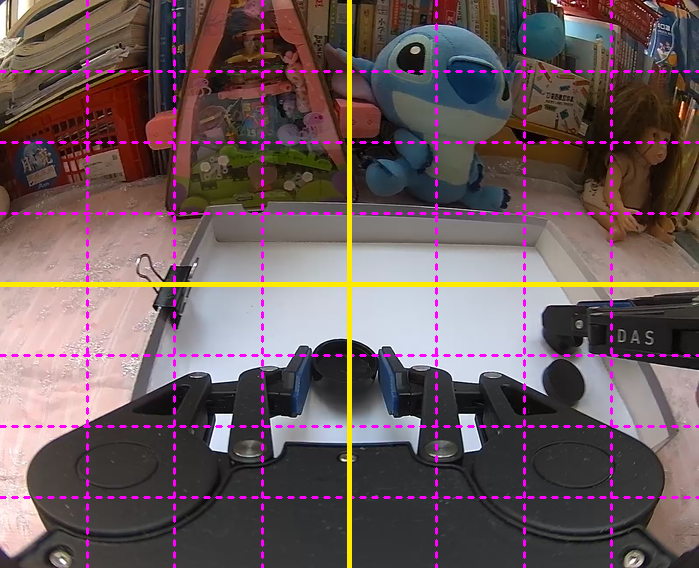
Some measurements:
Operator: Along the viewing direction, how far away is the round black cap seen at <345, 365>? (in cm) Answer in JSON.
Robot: {"value_cm": 16.3}
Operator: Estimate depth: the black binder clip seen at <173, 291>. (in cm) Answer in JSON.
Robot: {"value_cm": 16.4}
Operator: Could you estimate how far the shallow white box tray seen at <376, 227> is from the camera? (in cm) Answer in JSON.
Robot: {"value_cm": 25.6}
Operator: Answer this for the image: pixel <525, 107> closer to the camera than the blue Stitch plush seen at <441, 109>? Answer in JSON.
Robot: {"value": false}
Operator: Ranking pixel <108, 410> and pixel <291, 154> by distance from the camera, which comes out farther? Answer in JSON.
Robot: {"value": "pixel <291, 154>"}
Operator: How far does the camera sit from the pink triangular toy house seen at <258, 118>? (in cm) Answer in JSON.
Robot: {"value_cm": 25.2}
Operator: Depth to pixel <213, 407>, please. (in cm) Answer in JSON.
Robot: {"value_cm": 8.9}
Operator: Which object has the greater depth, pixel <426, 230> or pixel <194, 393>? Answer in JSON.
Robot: {"value": "pixel <426, 230>"}
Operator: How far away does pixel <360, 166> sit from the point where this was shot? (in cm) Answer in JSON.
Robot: {"value_cm": 29.5}
